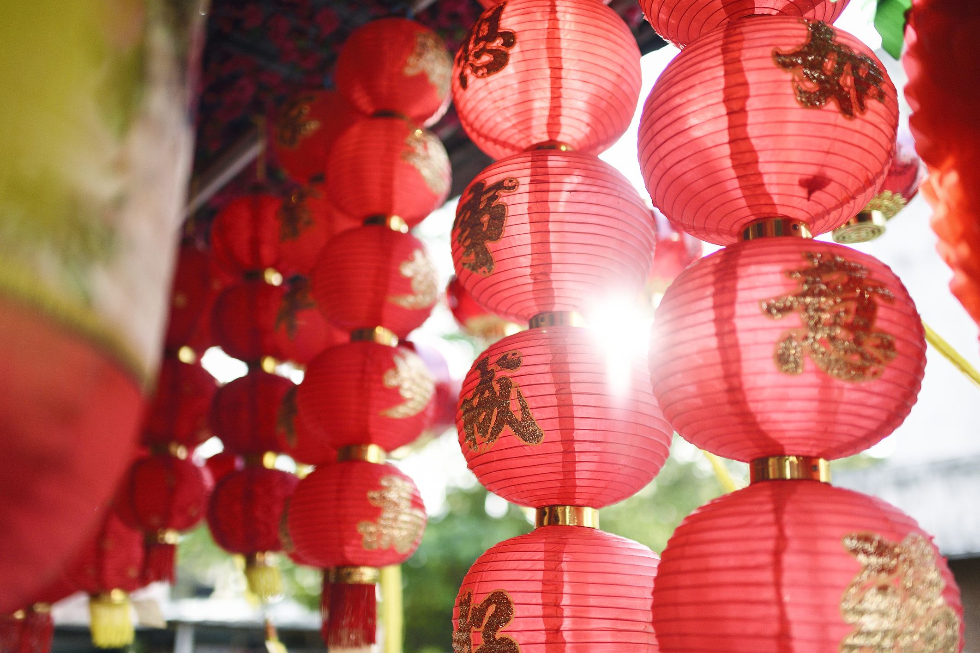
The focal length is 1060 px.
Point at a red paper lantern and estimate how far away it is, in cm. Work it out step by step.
Pixel: (787, 351)
Opposite edges: (650, 357), (924, 345)
Size in pixels = √((924 − 650)² + (357 − 345)²) = 274 px
Physical size ≈ 19.0 cm
Distance = focal length × physical size / size in pixels = 1060 × 19.0 / 274 = 73.5 cm
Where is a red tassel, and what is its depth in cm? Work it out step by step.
Pixel: (351, 616)
Opposite edges: (346, 648), (356, 584)
Size in pixels = √((356 − 346)² + (648 − 584)²) = 65 px
Physical size ≈ 7.7 cm
Distance = focal length × physical size / size in pixels = 1060 × 7.7 / 65 = 125.6 cm
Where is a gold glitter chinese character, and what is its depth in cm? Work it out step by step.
Pixel: (833, 320)
Opposite edges: (803, 253), (861, 381)
Size in pixels = √((861 − 803)² + (381 − 253)²) = 141 px
Physical size ≈ 9.5 cm
Distance = focal length × physical size / size in pixels = 1060 × 9.5 / 141 = 71.4 cm
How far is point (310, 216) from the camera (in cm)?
168.8
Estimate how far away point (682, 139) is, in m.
0.81
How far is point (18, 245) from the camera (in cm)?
40.9
